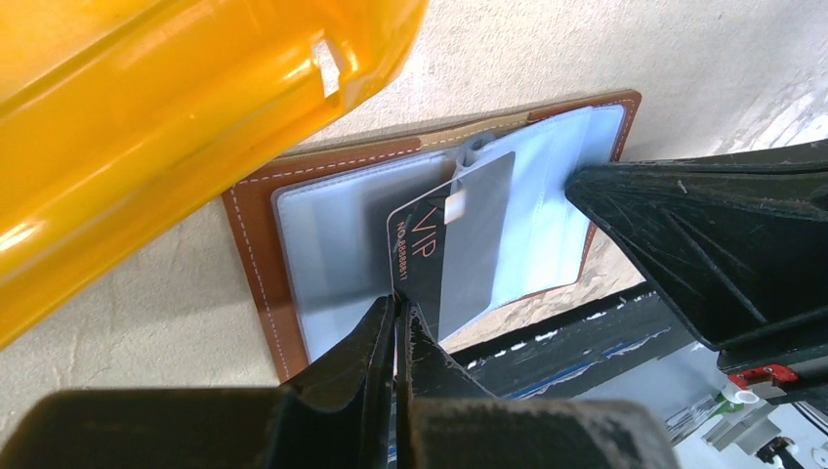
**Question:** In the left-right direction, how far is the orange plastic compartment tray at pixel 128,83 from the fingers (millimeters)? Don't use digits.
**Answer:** Left by forty-eight millimetres

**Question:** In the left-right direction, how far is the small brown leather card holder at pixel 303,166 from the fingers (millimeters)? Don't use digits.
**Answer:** Left by twenty-five millimetres

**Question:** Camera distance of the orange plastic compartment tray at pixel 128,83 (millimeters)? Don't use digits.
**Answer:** Seventy-nine millimetres

